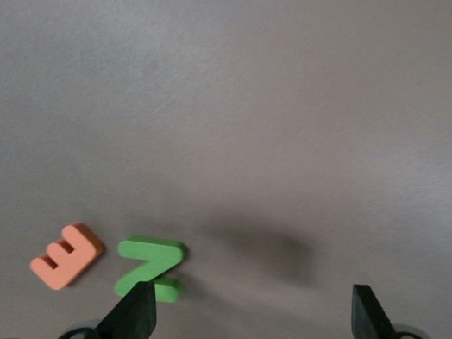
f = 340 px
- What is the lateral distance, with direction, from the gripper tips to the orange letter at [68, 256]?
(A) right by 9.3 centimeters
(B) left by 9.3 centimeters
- (B) left by 9.3 centimeters
